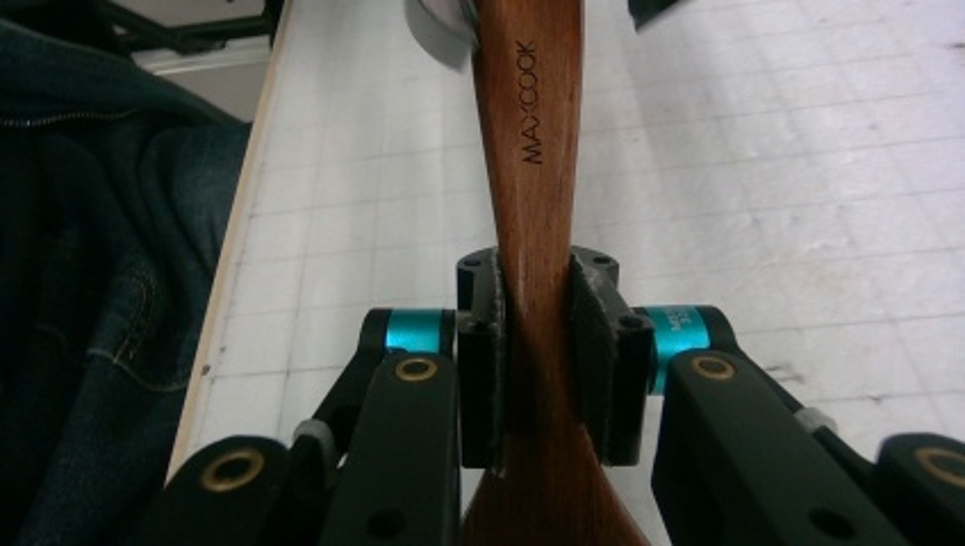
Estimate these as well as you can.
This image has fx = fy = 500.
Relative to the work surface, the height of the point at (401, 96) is 0 cm.
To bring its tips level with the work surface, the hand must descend 3 cm.
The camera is 13 cm above the work surface.
